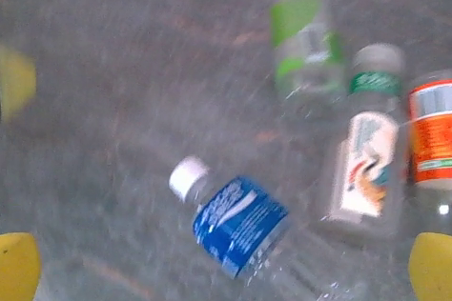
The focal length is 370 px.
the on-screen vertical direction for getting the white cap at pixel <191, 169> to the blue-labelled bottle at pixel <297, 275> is down
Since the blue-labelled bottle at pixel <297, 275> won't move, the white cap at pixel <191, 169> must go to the right in the image to meet it.
